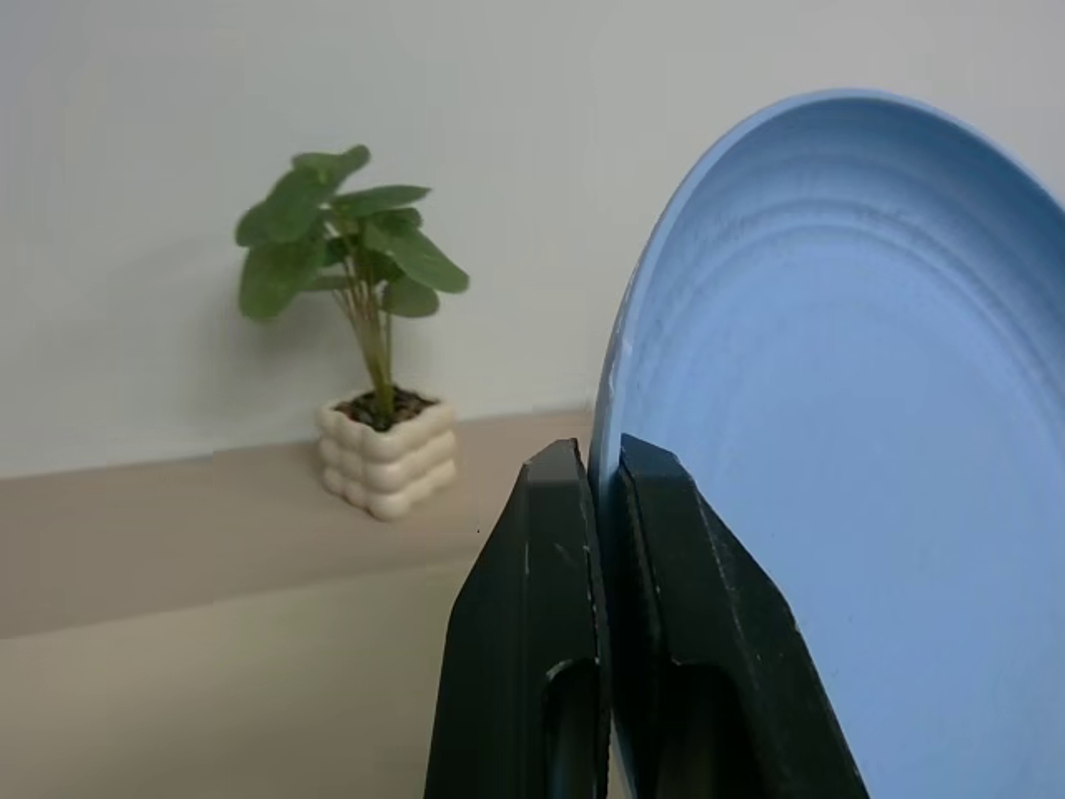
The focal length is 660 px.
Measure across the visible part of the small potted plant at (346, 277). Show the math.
Actual span: about 27.0 cm
Edge pixels: (291, 162), (445, 483)
Span in the image = sqrt((445 - 291)^2 + (483 - 162)^2) = 356 px
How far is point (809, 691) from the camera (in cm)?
5.9
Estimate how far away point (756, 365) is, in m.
0.137
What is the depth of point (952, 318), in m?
0.172
